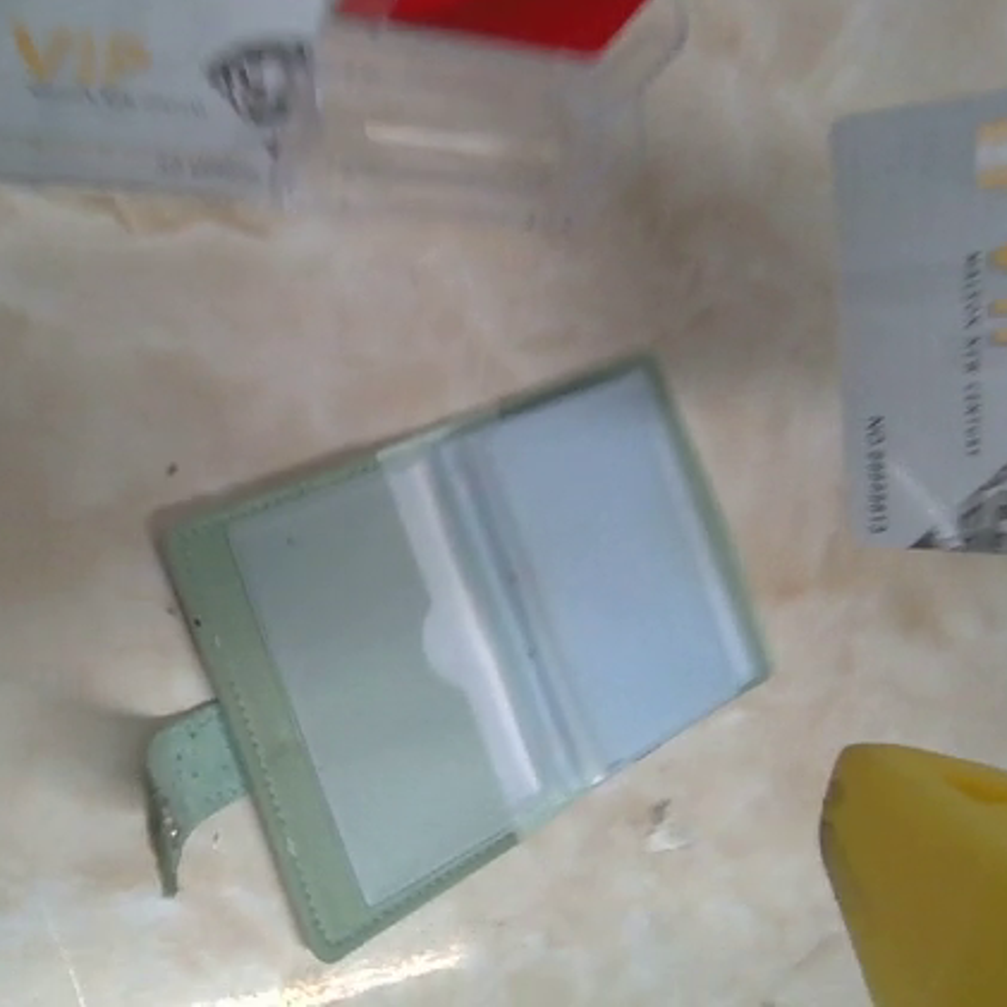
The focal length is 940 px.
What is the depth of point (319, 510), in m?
0.225
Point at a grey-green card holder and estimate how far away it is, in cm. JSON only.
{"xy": [455, 649], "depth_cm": 23.2}
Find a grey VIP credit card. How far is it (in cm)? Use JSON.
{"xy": [993, 314], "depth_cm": 16.7}
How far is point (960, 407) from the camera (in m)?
0.173
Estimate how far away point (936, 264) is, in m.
0.169
